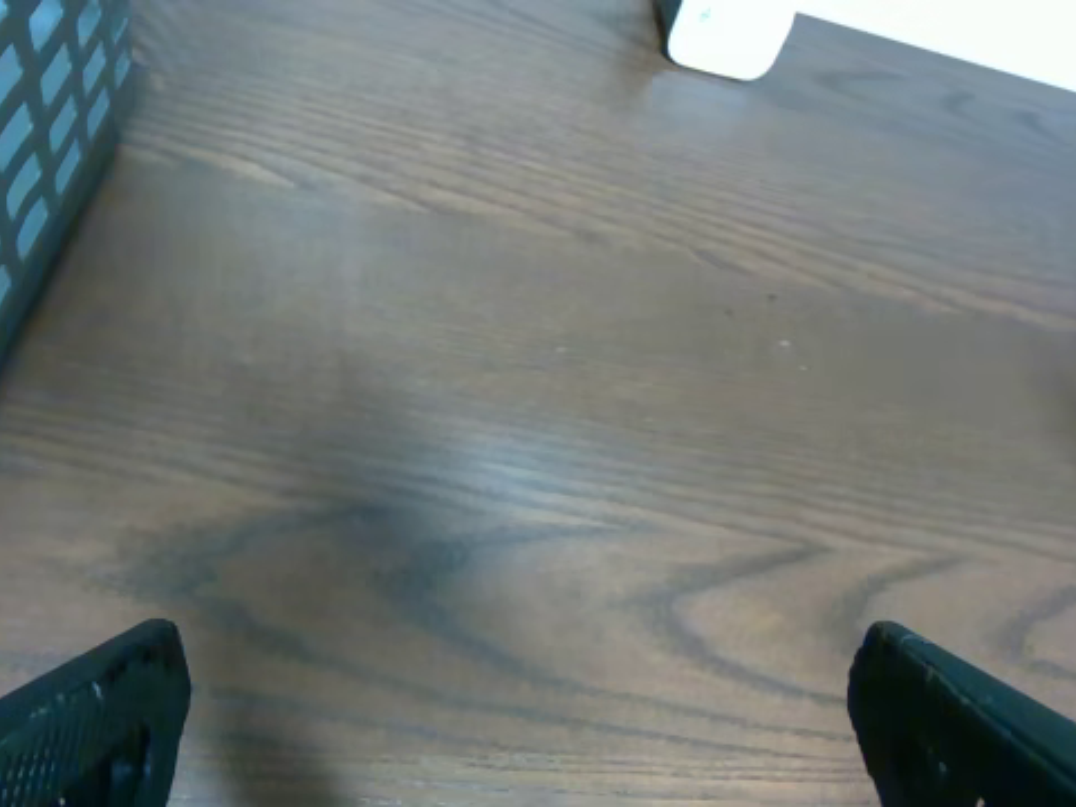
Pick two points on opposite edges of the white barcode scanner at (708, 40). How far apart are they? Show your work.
True size: about 8.7 cm
Edge pixels: (666, 40), (783, 40)
Size in pixels = 783 - 666 = 117 px
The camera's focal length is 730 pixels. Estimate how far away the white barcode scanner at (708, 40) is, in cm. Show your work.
Distance from the camera = focal length * true size / size in pixels = 730 * 8.7 / 117 = 54.3 cm
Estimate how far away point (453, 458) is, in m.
0.336
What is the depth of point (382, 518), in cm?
31.3
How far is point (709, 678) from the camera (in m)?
0.316
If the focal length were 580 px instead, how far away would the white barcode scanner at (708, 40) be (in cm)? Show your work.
Distance from the camera = focal length * true size / size in pixels = 580 * 8.7 / 117 = 43.1 cm
